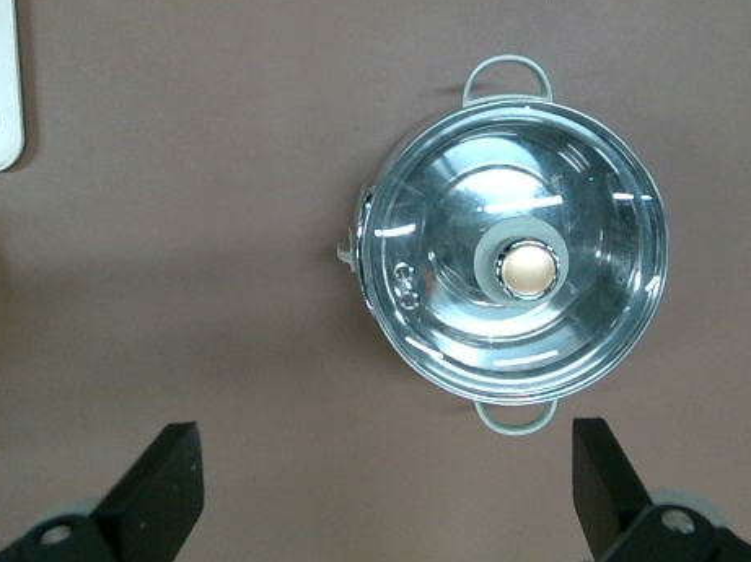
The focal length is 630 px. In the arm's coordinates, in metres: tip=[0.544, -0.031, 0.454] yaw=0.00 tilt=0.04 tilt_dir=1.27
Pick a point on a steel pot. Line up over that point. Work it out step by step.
Steel pot: pixel (507, 254)
Spot straight below the gripper: (407, 235)
Error right in the image ≈ 0.071 m
Error up in the image ≈ -0.001 m
Image right, in the arm's axes = (cos(yaw), sin(yaw)) = (cos(0.00), sin(0.00)) = (1.000, 0.000)
Image up, in the arm's axes = (-sin(yaw), cos(yaw)) = (0.000, 1.000)
Move = error right × image right + error up × image up = 0.071 × (1.000, 0.000) + (-0.001) × (0.000, 1.000) = (0.071, -0.001) m
New position = tip + move = (0.544, -0.031) + (0.071, -0.001) = (0.615, -0.032) m
Distance to move = √(0.071² + (-0.001)²) = 0.071 m
Lined up before moving (within 0.02 m)? 0.071 ≥ 0.02, so no
